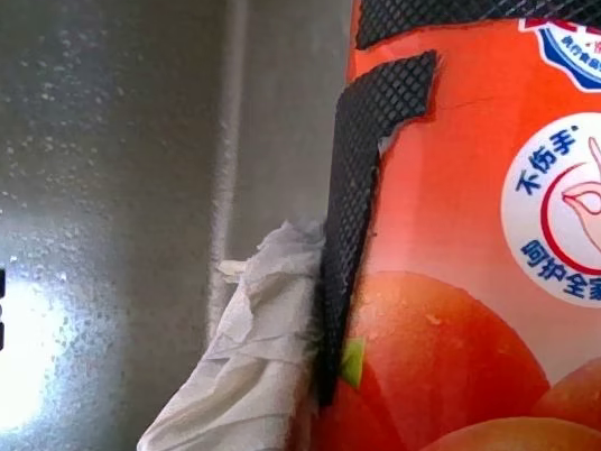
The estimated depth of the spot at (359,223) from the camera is 0.107 m.
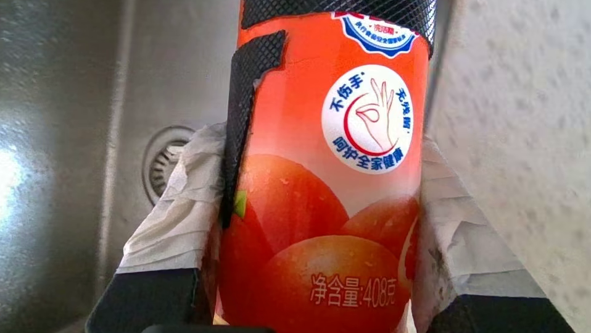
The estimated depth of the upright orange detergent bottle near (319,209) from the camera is 0.097 m.
